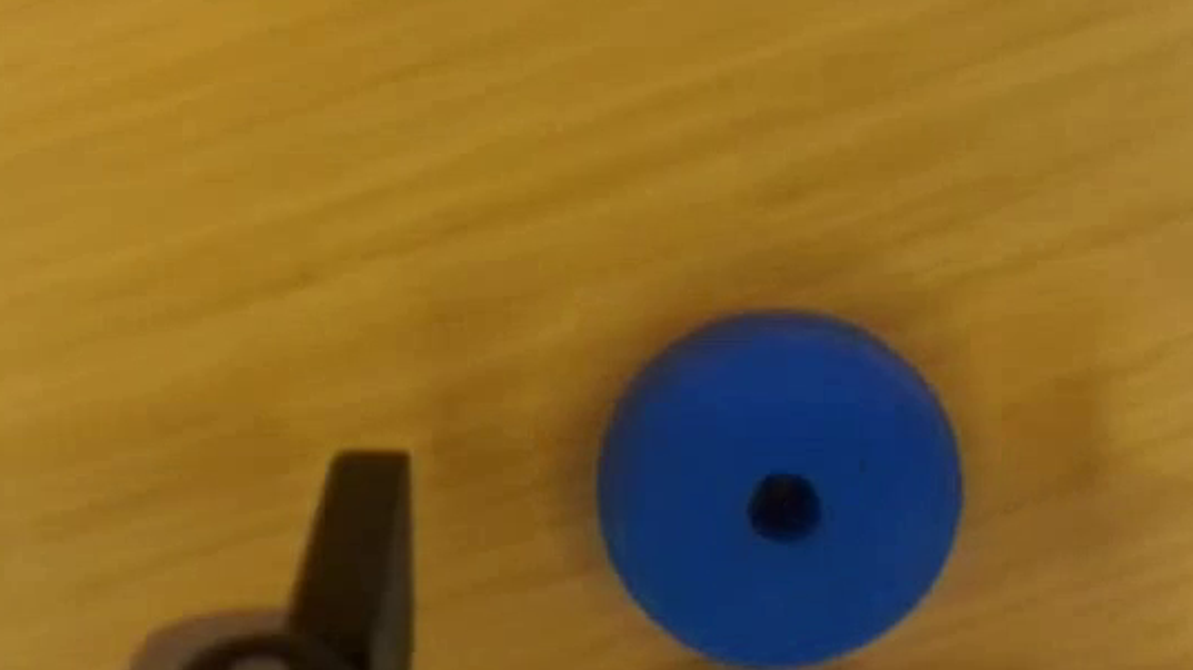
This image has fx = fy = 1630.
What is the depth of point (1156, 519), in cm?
18.4
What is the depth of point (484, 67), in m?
0.170
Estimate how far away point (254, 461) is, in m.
0.177
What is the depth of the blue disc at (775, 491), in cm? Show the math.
Physical size ≈ 3.8 cm
Edges: (650, 617), (905, 362)
Size in the image = √((905 − 650)² + (617 − 362)²) = 361 px
Distance = focal length × physical size ÷ size in the image = 1630 × 3.8 ÷ 361 = 17.2 cm
